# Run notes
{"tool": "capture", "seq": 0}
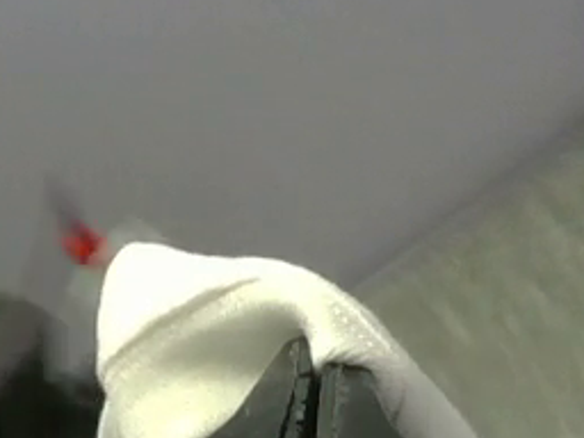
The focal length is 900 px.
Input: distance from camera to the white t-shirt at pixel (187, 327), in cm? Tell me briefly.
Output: 16.1 centimetres or so.
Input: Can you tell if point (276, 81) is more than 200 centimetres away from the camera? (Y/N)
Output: N
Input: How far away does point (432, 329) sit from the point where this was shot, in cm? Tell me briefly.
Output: Roughly 81.2 centimetres.
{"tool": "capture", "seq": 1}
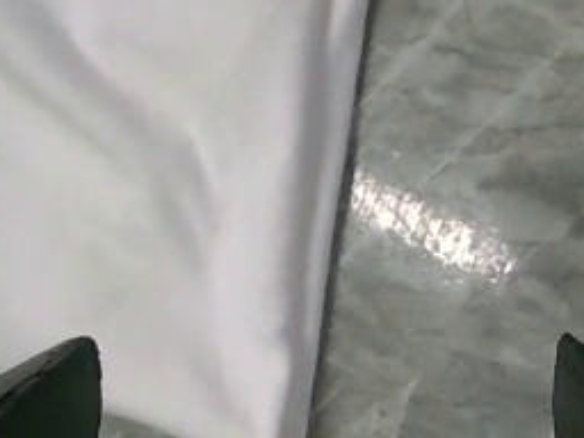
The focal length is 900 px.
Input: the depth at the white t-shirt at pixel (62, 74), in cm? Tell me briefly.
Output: Approximately 27.4 centimetres.
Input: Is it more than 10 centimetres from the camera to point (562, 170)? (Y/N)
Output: Y
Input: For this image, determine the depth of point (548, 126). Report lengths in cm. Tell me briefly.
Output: Estimated at 23.5 centimetres.
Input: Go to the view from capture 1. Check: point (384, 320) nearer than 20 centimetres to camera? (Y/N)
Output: N
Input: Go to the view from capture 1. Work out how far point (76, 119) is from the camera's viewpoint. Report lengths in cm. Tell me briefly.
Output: 27.6 centimetres or so.
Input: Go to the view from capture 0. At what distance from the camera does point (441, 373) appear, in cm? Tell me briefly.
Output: I'd estimate 76.9 centimetres.
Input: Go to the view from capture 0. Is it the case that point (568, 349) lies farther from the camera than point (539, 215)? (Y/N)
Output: N
